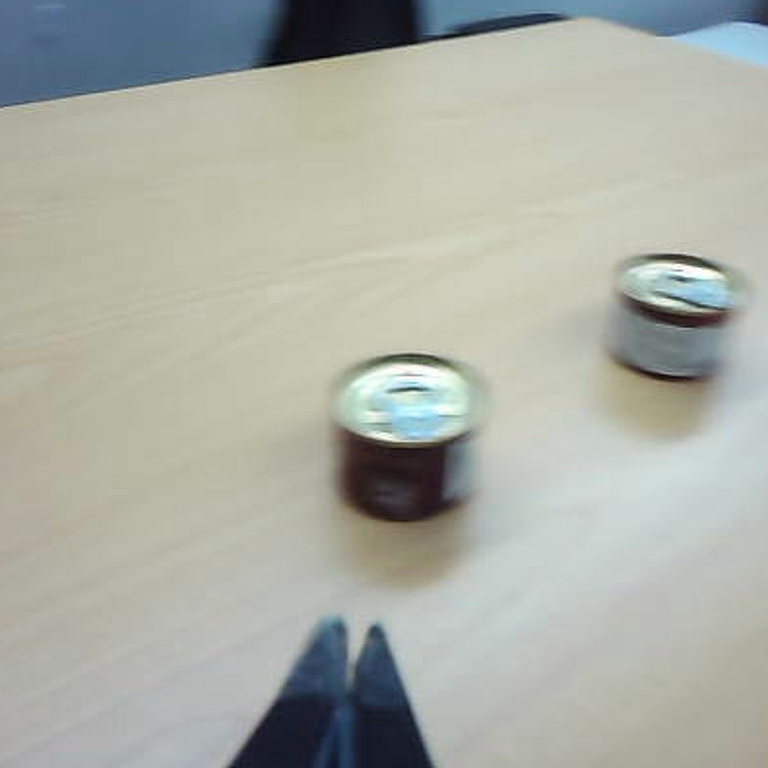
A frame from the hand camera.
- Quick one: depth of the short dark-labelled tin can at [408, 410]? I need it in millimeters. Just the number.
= 314
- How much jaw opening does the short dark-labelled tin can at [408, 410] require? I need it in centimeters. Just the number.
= 4.7
